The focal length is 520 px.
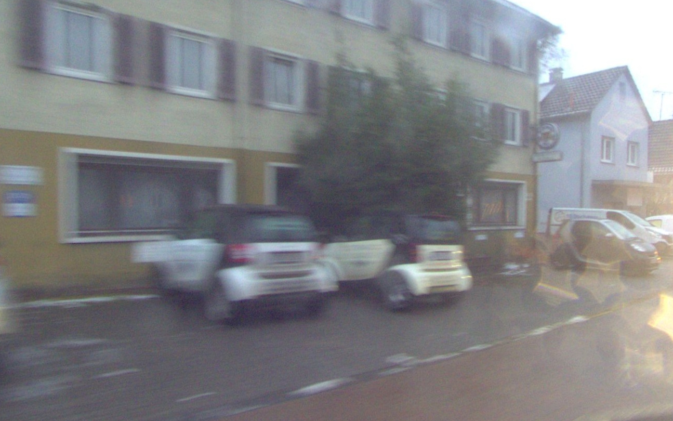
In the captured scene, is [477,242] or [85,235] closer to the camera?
[85,235]

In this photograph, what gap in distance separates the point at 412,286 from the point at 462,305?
1209mm

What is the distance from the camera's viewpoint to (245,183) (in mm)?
11081

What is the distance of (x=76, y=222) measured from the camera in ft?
30.8

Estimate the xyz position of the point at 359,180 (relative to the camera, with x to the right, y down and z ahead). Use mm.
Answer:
(457, -588, 10367)

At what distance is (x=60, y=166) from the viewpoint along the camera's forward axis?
29.1 ft

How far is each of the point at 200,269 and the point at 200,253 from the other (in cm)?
21

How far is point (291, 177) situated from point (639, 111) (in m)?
23.5

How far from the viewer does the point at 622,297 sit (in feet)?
33.2

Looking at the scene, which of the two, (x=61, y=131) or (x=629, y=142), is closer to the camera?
(x=61, y=131)

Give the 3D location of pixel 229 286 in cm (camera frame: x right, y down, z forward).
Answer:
(-134, 91, 645)

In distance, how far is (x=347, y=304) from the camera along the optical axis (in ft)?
27.3

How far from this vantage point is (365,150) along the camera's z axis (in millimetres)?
10430

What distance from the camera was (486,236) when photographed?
1662cm

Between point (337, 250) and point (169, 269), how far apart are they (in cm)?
296

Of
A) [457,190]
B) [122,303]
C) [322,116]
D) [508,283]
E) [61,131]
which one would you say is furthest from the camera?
[322,116]

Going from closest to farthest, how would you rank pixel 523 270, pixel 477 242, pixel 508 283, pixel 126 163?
pixel 126 163 → pixel 508 283 → pixel 523 270 → pixel 477 242

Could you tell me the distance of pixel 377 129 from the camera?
37.4 feet

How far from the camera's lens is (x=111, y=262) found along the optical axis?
9356 mm

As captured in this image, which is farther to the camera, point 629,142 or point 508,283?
point 629,142

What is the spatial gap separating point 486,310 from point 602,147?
2046cm

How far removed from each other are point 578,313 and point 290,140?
6.86 metres

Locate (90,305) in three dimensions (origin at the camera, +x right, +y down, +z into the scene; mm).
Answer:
(-3717, 1376, 7683)
